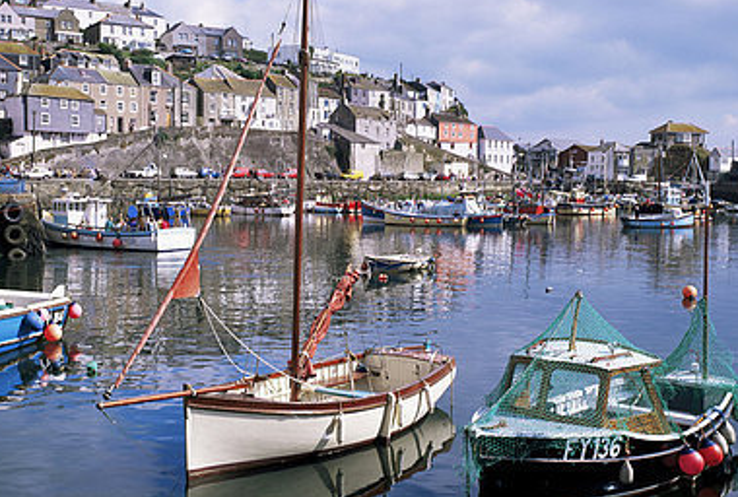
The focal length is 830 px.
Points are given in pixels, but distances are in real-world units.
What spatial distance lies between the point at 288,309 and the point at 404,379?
1557 cm

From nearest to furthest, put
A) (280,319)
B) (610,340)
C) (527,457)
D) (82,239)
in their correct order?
(527,457), (610,340), (280,319), (82,239)

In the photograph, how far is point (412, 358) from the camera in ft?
68.4

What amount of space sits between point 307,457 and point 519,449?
179 inches

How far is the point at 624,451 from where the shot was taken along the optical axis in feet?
49.2

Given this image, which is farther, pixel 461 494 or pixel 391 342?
pixel 391 342

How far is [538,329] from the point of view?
3358 centimetres

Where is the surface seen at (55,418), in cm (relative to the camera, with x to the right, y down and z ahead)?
(-760, 412, 1973)

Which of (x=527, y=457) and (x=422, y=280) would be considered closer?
(x=527, y=457)

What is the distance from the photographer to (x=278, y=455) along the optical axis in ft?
53.3

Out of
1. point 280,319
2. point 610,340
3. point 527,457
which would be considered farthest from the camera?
point 280,319

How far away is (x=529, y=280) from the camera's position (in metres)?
49.5

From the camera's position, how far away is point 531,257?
6267cm

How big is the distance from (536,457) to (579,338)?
390 centimetres

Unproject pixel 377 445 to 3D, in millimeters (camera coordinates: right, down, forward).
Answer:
(178, 4278, 18096)

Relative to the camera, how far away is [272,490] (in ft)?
51.1

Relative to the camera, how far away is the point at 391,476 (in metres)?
16.8

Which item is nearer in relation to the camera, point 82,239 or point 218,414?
point 218,414

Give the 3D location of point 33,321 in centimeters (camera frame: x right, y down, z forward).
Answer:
(-1069, 233, 2586)

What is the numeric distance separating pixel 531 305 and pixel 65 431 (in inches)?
1014

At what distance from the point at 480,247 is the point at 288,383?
5351cm

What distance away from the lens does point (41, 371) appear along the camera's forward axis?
24087 mm

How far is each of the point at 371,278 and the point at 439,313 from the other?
1197cm
